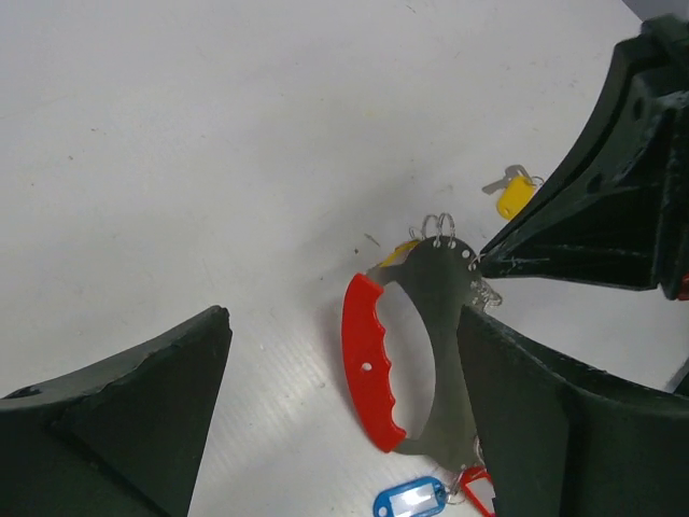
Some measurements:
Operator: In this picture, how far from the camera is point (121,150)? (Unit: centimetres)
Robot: 30.2 cm
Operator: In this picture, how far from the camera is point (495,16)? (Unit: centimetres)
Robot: 45.5 cm
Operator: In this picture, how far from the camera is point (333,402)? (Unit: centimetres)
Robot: 27.6 cm
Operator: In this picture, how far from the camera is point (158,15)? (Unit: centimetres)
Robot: 35.1 cm
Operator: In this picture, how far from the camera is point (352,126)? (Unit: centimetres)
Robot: 35.8 cm
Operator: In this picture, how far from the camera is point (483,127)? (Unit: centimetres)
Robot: 39.3 cm
